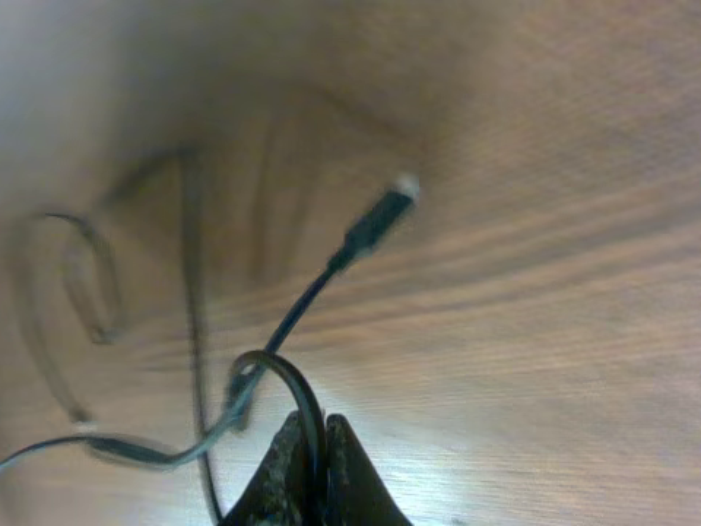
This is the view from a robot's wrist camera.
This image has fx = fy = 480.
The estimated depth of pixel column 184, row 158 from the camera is 27 cm.
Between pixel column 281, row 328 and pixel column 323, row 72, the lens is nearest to pixel column 323, row 72.
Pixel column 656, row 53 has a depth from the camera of 14 cm.
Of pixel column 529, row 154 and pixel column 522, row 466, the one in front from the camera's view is pixel column 529, row 154.
